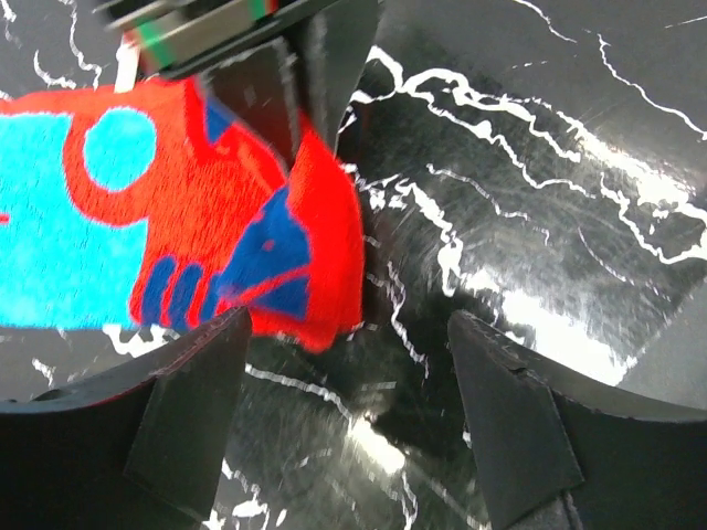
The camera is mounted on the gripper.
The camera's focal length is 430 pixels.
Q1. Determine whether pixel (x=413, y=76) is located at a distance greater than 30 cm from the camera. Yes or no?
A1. No

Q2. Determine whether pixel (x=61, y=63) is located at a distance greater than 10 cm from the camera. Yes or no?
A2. Yes

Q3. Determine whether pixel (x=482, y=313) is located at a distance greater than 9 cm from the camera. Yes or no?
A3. Yes

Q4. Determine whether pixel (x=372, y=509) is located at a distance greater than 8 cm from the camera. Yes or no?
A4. Yes

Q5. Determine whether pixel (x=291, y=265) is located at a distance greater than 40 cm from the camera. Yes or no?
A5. No

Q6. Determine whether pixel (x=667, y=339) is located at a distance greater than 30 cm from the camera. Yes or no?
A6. No

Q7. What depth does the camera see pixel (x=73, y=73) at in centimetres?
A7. 24.4 cm

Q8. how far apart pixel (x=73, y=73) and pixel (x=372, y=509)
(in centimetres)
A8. 28.0 cm

